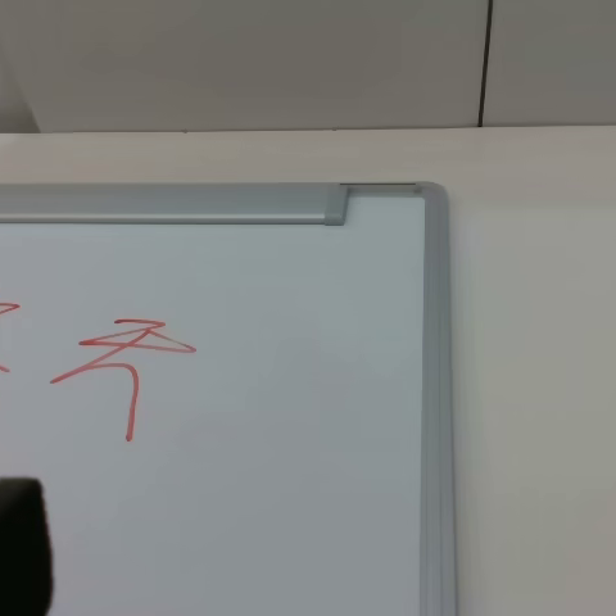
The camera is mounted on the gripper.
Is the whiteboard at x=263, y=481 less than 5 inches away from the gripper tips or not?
Nope.

